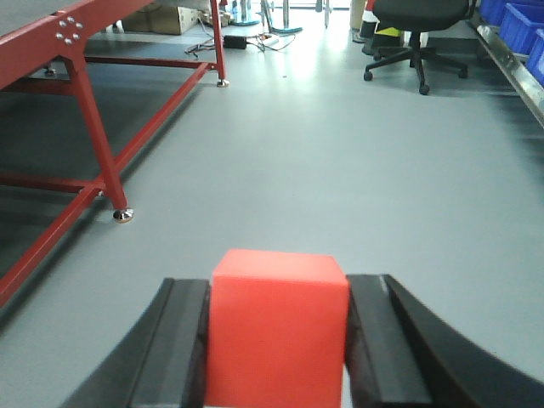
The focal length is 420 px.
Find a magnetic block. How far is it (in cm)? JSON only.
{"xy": [278, 303], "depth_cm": 9.9}
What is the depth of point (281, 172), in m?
1.90
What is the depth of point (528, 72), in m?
1.82
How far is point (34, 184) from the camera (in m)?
1.70
